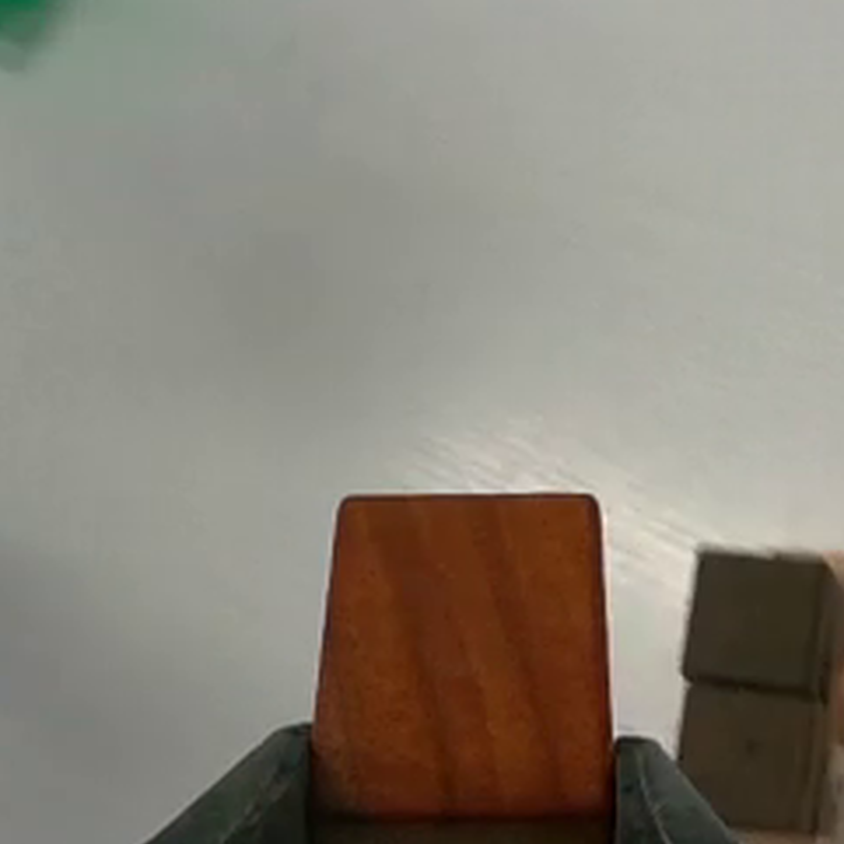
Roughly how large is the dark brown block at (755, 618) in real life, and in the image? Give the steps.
True size ≈ 3.4 cm
Opposite edges: (690, 609), (842, 631)
Apparent size = √((842 - 690)² + (631 - 609)²) = 154 px
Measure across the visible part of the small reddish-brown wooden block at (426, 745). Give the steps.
True size ≈ 2.9 cm
Opposite edges: (313, 745), (607, 745)
Apparent size = 607 - 313 = 294 px
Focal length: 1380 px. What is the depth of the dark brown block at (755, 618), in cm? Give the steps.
Depth = focal length · true size / apparent size = 1380 · 3.4 / 154 = 30.5 cm
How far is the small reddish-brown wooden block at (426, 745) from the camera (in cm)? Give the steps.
Depth = focal length · true size / apparent size = 1380 · 2.9 / 294 = 13.6 cm
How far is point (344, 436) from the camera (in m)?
0.454
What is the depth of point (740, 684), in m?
0.305
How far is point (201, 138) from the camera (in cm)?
49.8
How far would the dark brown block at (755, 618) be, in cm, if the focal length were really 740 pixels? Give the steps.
Depth = focal length · true size / apparent size = 740 · 3.4 / 154 = 16.3 cm
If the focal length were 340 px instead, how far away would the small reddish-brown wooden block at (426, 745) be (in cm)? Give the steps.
Depth = focal length · true size / apparent size = 340 · 2.9 / 294 = 3.4 cm
